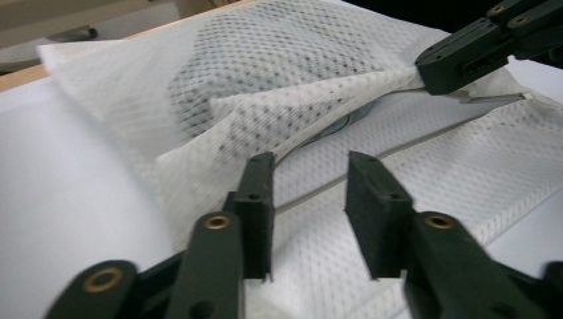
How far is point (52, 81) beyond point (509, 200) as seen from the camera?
Point (52, 81) is 12.9 cm farther back.
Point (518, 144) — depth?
Its depth is about 24.6 cm.
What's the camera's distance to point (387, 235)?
Approximately 7.2 cm.
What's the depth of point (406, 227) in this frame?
It's 7.2 cm away.
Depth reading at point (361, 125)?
That's 26.7 cm.
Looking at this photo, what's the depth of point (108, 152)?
That's 25.9 cm.
